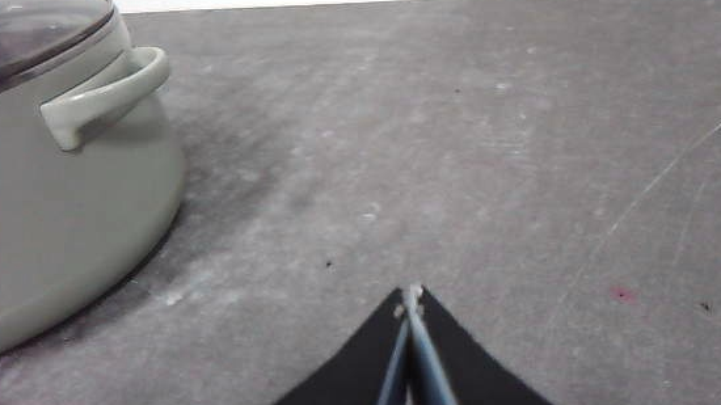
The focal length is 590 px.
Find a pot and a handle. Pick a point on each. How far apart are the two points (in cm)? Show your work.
Pot: pixel (83, 163), depth ≈ 29.2 cm
Handle: pixel (95, 98), depth ≈ 27.5 cm
Difference across the image ≈ 3.3 cm
Depth difference = 29.2 - 27.5 = 1.7 cm
Straight-line distance = √(difference across the image² + depth difference²) = √(3.3² + 1.7²) = 3.7 cm
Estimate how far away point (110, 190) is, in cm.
30.8
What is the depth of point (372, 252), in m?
0.345
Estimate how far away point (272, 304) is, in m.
0.318
